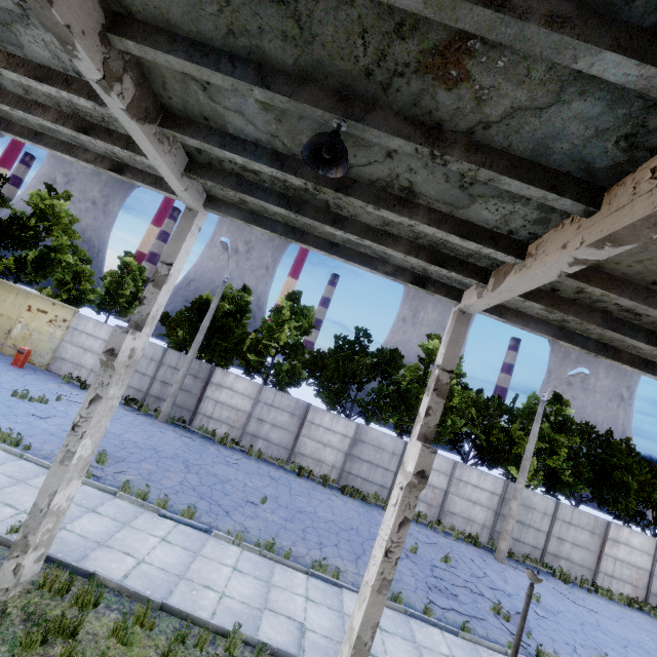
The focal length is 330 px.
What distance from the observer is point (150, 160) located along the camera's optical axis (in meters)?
5.40

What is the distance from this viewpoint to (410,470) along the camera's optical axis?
5.96 metres

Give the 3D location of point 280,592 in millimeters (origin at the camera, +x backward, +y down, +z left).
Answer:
(-8211, 6607, 1193)

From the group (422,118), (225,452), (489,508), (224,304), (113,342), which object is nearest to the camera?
(422,118)

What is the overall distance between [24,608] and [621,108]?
10.4 metres

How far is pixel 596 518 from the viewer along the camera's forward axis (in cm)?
1858

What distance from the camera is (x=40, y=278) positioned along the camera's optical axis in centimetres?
2402

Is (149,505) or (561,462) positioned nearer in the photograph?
(149,505)

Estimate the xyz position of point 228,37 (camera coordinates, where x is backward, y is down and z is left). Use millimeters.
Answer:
(-3477, -3080, 1059)

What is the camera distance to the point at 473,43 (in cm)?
274

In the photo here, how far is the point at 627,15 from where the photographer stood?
2.27 m

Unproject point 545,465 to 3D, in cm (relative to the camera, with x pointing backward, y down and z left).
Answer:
(-2291, 956, -1514)

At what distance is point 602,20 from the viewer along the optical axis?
2.29 meters

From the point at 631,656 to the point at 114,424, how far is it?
22.5 m

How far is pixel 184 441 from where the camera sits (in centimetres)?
1628

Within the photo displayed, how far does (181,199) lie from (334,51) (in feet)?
14.8

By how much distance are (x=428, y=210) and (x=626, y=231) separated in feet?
7.53

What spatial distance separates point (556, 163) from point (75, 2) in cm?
513

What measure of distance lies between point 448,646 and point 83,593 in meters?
8.82

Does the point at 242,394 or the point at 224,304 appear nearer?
the point at 242,394

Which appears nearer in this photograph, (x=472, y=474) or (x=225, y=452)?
(x=225, y=452)

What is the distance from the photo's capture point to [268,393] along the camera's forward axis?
63.4 feet

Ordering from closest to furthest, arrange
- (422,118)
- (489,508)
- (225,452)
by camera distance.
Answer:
(422,118), (225,452), (489,508)
